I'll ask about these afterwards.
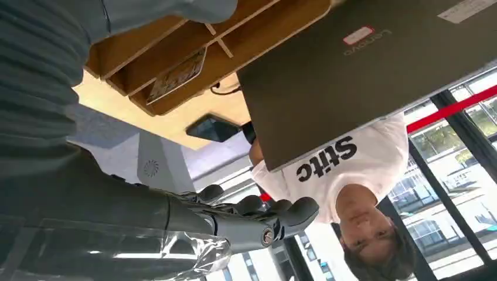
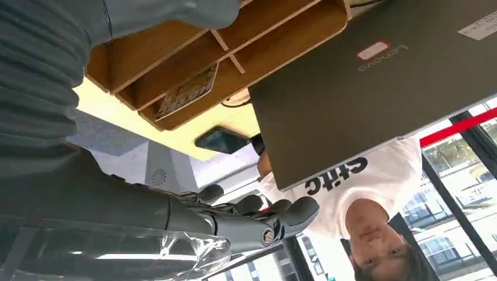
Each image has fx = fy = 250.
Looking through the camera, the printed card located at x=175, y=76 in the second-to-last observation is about 8.2 inches away.
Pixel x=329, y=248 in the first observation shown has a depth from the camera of 131.5 inches.
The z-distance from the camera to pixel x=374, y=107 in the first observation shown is 10.3 inches.
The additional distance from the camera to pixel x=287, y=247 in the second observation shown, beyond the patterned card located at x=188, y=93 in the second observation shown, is 125.6 inches.
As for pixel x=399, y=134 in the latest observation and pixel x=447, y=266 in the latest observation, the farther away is pixel x=447, y=266 in the latest observation.
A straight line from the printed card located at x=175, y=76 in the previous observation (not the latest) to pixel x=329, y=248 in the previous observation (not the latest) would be 143.1 inches long.
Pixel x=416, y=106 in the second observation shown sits 9.9 inches from the camera.
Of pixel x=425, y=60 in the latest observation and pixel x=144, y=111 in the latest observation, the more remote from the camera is pixel x=425, y=60 in the latest observation.
